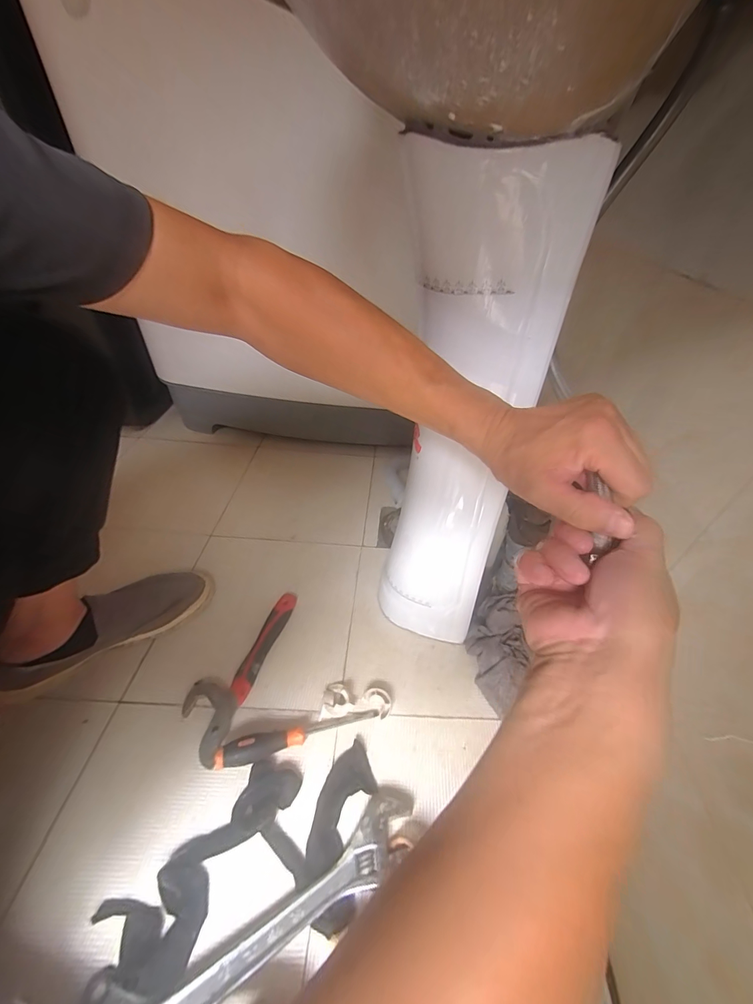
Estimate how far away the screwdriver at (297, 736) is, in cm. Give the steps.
Opposite edges: (212, 762), (375, 708)
Actual span parallel to the image plane ≈ 22.7 cm
Span in pixels = √((375 - 212)² + (762 - 708)²) = 172 px
Focal length ≈ 380 px
Depth = focal length · actual span / span in pixels = 380 · 22.7 / 172 = 50.2 cm
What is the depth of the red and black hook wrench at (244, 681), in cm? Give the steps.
Opposite edges: (286, 593), (205, 768)
Actual span parallel to the image plane ≈ 28.9 cm
Span in pixels = √((286 - 205)² + (768 - 593)²) = 193 px
Depth = focal length · actual span / span in pixels = 380 · 28.9 / 193 = 56.9 cm
